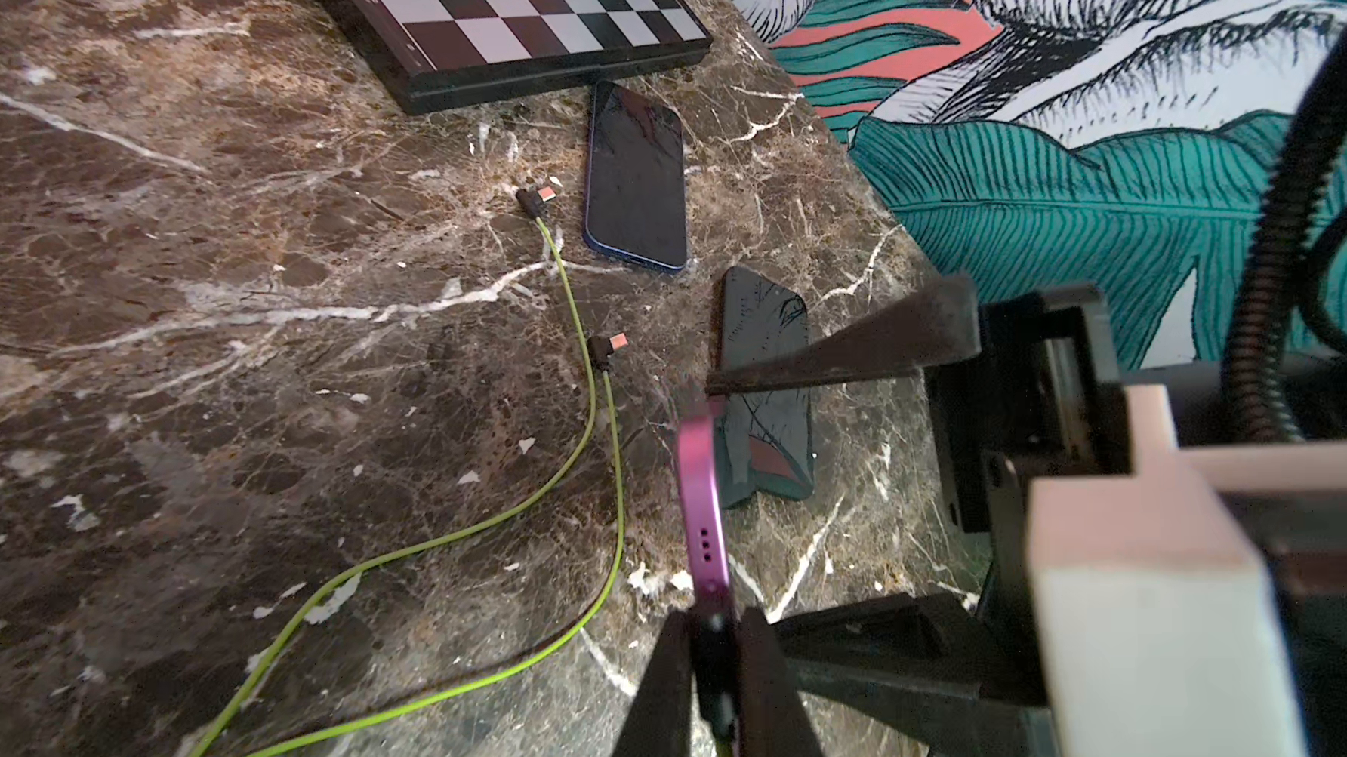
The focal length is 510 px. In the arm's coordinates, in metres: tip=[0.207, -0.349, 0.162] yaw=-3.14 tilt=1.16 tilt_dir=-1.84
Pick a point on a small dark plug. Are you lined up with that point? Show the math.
Small dark plug: at (713, 652)
Where the gripper would land, going straight down: (520, 682)
Offset right in the picture ≈ -0.005 m (measured in the arm's xy plane; from this camera angle, the point appears right of the landing spot)
Offset up in the picture ≈ -0.004 m
Picture right, in the arm's axes = (cos(yaw), sin(yaw)) = (cos(-3.14), sin(-3.14)) = (-1.000, -0.002)
Picture up, in the arm's axes = (-sin(yaw), cos(yaw)) = (0.002, -1.000)
Move = offset right × picture right + offset up × picture up = -0.005 × (-1.000, -0.002) + (-0.004) × (0.002, -1.000) = (0.005, 0.004) m
New position = tip + move = (0.207, -0.349) + (0.005, 0.004) = (0.212, -0.345) m
Length of the move = √(0.005² + 0.004²) = 0.006 m
Lined up (within 0.02 m)? 0.006 < 0.02, so yes
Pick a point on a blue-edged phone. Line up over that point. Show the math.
Blue-edged phone: at (636, 173)
Where the gripper would land, going straight down: (520, 682)
Offset right in the picture ≈ 0.016 m
Offset up in the picture ≈ 0.282 m
Picture right, in the arm's axes = (cos(yaw), sin(yaw)) = (cos(-3.14), sin(-3.14)) = (-1.000, -0.002)
Picture up, in the arm's axes = (-sin(yaw), cos(yaw)) = (0.002, -1.000)
Move = offset right × picture right + offset up × picture up = 0.016 × (-1.000, -0.002) + 0.282 × (0.002, -1.000) = (-0.015, -0.282) m
New position = tip + move = (0.207, -0.349) + (-0.015, -0.282) = (0.192, -0.631) m
Length of the move = √((-0.015)² + (-0.282)²) = 0.282 m
Lined up before moving (within 0.02 m)? 0.282 ≥ 0.02, so no
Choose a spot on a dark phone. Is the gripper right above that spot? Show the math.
Dark phone: at (761, 314)
Where the gripper would land, going straight down: (520, 682)
Offset right in the picture ≈ 0.120 m
Offset up in the picture ≈ 0.210 m
Picture right, in the arm's axes = (cos(yaw), sin(yaw)) = (cos(-3.14), sin(-3.14)) = (-1.000, -0.002)
Picture up, in the arm's axes = (-sin(yaw), cos(yaw)) = (0.002, -1.000)
Move = offset right × picture right + offset up × picture up = 0.120 × (-1.000, -0.002) + 0.210 × (0.002, -1.000) = (-0.120, -0.210) m
New position = tip + move = (0.207, -0.349) + (-0.120, -0.210) = (0.087, -0.559) m
Length of the move = √((-0.120)² + (-0.210)²) = 0.242 m
Lined up (within 0.02 m)? 0.242 ≥ 0.02, so no
